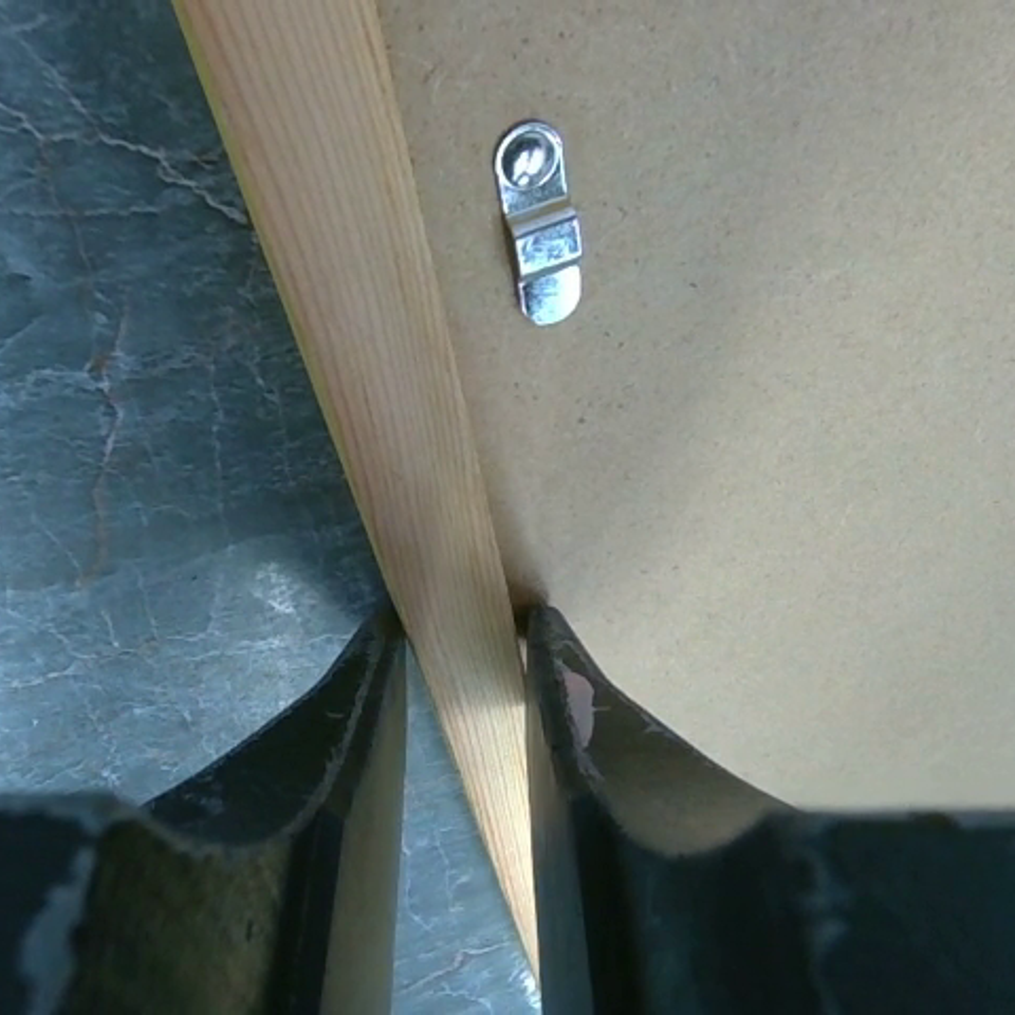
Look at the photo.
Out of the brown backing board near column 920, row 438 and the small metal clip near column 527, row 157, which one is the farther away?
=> brown backing board
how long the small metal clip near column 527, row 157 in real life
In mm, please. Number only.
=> 25
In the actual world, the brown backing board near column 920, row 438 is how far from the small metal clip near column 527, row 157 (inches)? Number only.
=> 4
